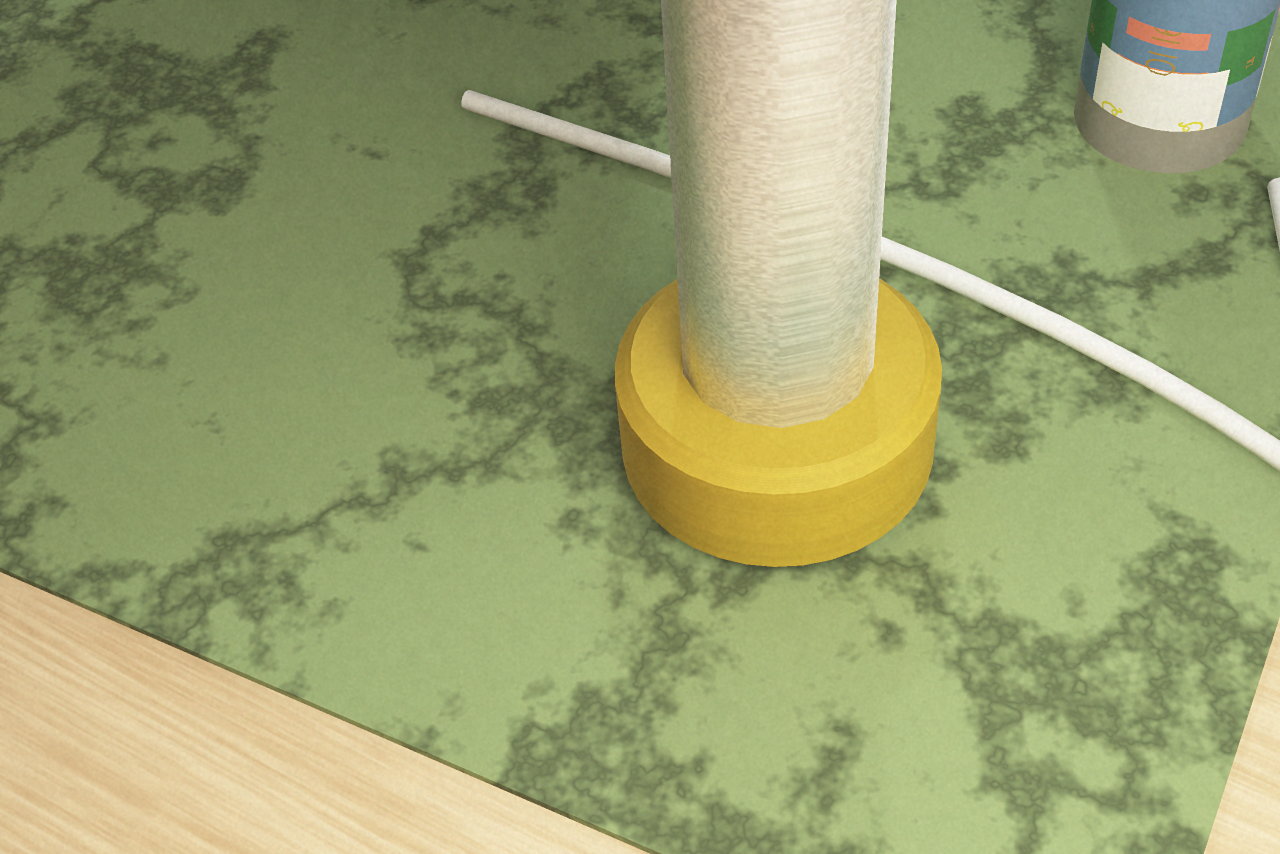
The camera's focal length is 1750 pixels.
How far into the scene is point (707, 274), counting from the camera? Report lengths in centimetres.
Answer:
Looks like 36.4 centimetres.
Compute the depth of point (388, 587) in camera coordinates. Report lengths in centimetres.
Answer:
Its depth is about 41.2 centimetres.
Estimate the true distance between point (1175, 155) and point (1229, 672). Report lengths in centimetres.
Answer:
They're about 16.4 centimetres apart.
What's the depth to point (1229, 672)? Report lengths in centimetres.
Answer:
Around 38.4 centimetres.
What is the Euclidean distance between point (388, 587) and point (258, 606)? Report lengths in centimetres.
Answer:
About 3.1 centimetres, straight-line.
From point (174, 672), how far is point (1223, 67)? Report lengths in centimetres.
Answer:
About 30.7 centimetres, straight-line.
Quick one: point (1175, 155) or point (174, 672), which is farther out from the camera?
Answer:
Point (1175, 155) is the farther one.
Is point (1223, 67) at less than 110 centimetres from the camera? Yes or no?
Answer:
Yes
